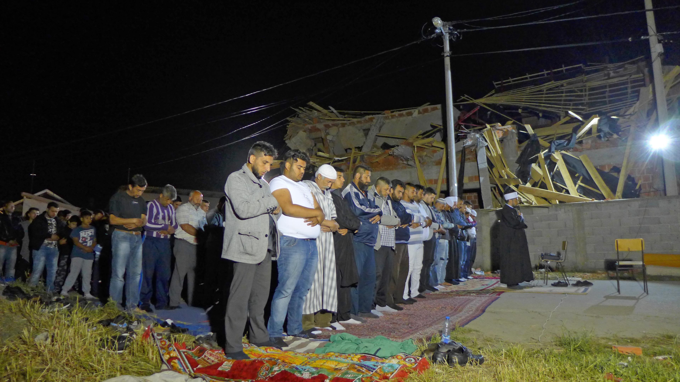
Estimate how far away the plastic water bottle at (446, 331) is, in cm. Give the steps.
Edges: (447, 315), (445, 343)
Actual span ≈ 26.1 cm
Apparent span = √((447 − 445)² + (343 − 315)²) = 28 px
Focal length ≈ 430 px
Distance = focal length × actual span ÷ apparent span = 430 × 26.1 ÷ 28 = 400.8 cm
